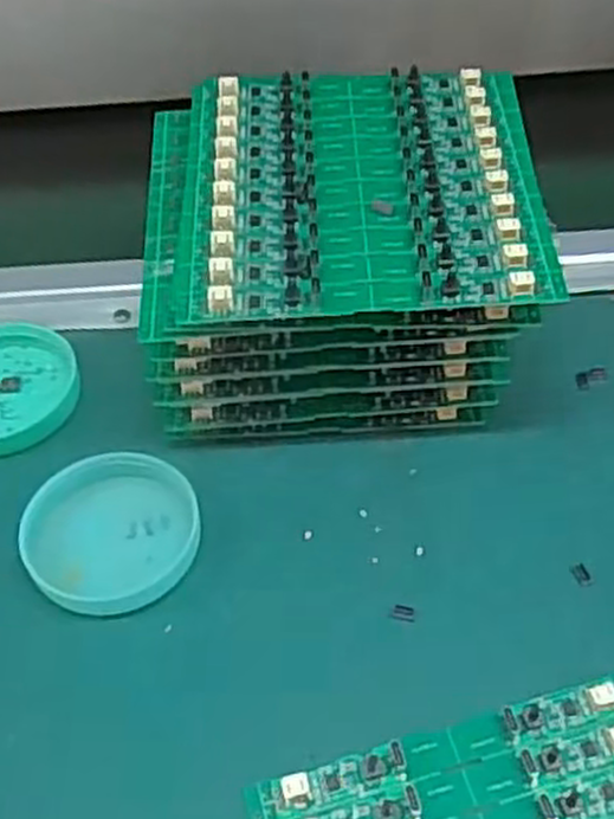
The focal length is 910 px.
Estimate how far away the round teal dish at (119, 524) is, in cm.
34.8
